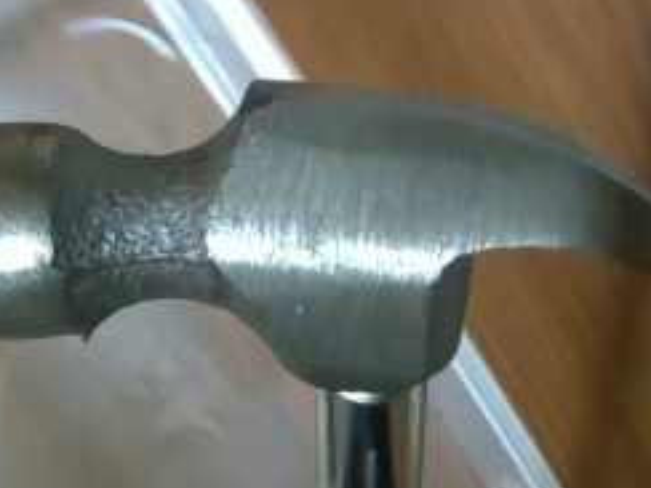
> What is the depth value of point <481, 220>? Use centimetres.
7.2
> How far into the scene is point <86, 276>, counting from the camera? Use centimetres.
7.5
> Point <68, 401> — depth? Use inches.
13.0
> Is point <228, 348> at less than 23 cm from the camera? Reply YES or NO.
NO.
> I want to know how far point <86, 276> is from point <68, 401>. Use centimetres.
27.4
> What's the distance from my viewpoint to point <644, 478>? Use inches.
14.7
